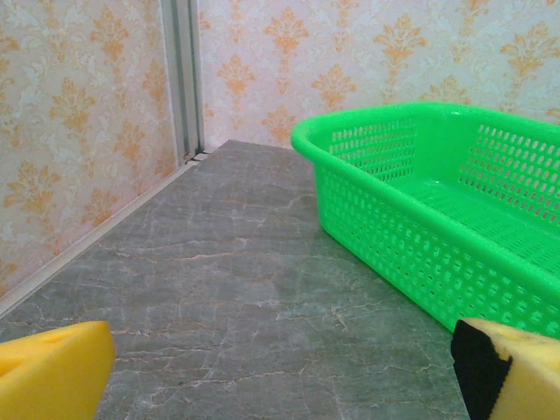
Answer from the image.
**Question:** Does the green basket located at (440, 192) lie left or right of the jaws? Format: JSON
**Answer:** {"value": "right"}

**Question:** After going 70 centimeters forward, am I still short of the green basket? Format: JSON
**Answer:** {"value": false}

